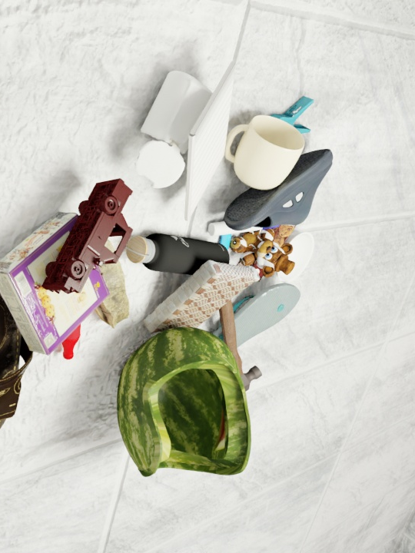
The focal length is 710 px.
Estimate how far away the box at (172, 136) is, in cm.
100.2
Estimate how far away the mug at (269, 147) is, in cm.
116.1
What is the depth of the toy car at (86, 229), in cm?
94.2
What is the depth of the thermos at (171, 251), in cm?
115.5
